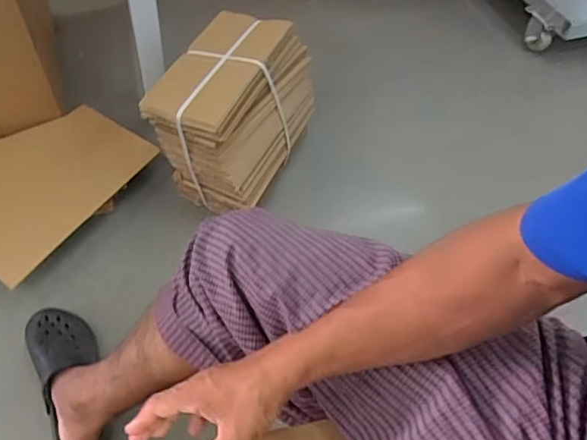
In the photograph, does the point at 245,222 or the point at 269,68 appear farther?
the point at 269,68

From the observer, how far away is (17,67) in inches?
35.44

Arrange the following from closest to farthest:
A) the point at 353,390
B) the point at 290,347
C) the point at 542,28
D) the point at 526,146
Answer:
the point at 290,347, the point at 353,390, the point at 542,28, the point at 526,146

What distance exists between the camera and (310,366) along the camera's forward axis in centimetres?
45.1

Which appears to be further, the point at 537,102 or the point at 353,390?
the point at 537,102

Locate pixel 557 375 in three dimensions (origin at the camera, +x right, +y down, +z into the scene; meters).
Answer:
(0.191, 0.113, 0.450)

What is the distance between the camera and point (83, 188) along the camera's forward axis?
3.113 ft

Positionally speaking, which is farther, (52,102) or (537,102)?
(537,102)

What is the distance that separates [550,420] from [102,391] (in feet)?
1.674

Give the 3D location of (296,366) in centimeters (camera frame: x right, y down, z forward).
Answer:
(-0.3, 11.8, 45.0)

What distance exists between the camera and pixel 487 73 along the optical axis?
1.284 metres

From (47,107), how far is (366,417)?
87.1 centimetres

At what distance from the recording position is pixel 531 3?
4.029 ft

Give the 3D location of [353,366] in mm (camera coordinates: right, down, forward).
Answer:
(42, 116, 453)

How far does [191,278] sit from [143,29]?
23.03 inches

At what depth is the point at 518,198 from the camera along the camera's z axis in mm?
1464

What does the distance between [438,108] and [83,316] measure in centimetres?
96.3

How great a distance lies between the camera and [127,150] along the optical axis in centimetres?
98.3

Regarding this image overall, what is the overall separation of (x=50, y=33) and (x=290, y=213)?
31.96 inches

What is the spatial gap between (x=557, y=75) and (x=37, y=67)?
1.125m

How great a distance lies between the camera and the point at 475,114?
1.326m

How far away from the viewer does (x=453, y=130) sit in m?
1.353

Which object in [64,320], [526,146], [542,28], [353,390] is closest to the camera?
[353,390]
